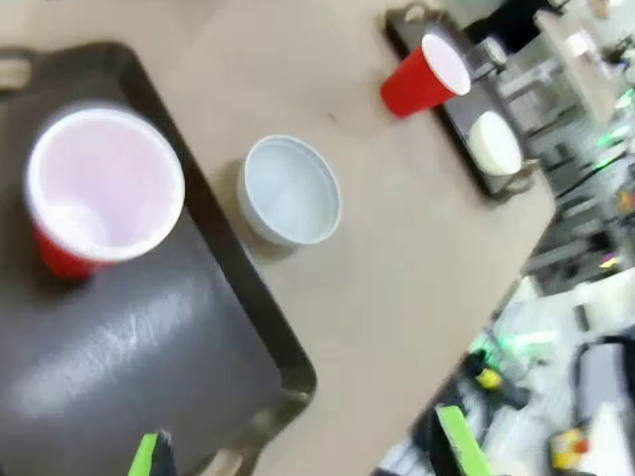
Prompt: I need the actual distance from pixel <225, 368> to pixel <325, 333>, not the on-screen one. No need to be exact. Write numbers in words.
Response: Twelve centimetres.

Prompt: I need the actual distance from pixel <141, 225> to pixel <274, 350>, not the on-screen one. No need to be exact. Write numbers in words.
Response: Nineteen centimetres.

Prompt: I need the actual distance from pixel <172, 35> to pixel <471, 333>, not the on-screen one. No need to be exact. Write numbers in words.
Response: Fifty-five centimetres.

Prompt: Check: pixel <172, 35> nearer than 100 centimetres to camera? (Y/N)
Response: Y.

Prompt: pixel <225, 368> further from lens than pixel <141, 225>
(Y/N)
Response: Y.

